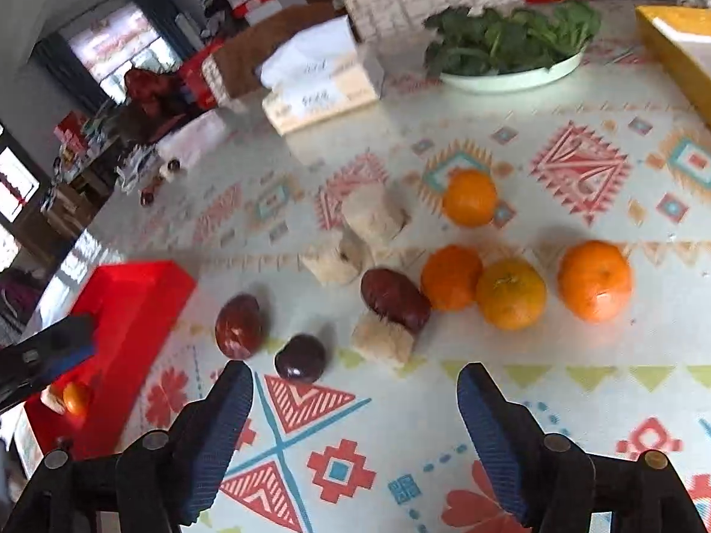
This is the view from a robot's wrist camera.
Of the dark round fruit and the tissue box, the lower depth value goes to the dark round fruit.
The dark round fruit has a width of 29 mm.
